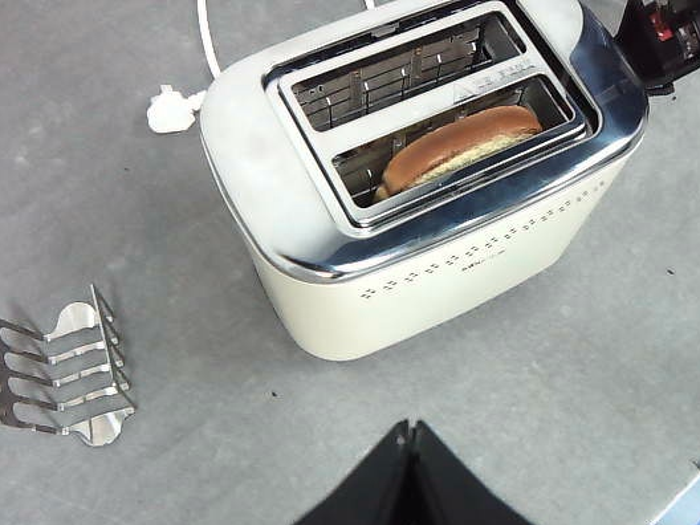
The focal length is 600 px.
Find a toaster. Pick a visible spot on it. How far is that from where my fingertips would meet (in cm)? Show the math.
Where the fingertips would meet: pixel (410, 440), depth ≈ 13.3 cm
Toaster: pixel (427, 272), depth ≈ 35.2 cm
Forward = object depth - fingertip depth = 35.2 - 13.3 = 21.9 cm
Right of the fingertips ≈ 1.0 cm
Down from the fingertips ≈ -5.4 cm
Total distance = √(forward² + right² + down²) = √(21.9² + 1.0² + (-5.4)²) = 22.6 cm
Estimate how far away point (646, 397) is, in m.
0.485
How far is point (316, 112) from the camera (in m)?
0.373
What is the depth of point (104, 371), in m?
0.464
